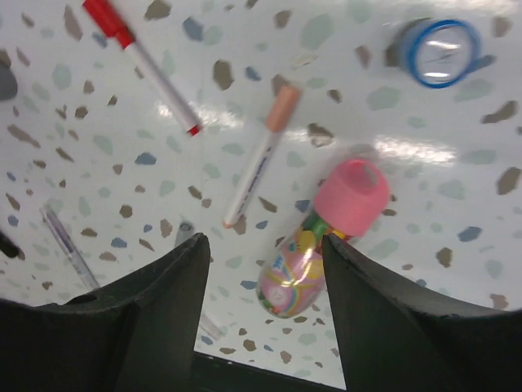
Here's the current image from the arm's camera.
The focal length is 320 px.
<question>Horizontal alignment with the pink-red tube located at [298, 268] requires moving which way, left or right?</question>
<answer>Right, I think.</answer>
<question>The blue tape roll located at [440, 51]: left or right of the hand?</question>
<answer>Easy: right.</answer>
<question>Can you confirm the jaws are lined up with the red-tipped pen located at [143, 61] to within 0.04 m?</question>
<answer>No.</answer>
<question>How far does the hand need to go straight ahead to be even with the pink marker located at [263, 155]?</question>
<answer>It's 0.088 m.</answer>
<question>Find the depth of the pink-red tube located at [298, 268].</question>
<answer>0.226 m or so.</answer>
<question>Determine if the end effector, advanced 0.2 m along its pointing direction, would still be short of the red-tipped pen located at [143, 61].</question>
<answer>No.</answer>
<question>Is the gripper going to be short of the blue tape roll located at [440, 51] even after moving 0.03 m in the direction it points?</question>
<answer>Yes.</answer>
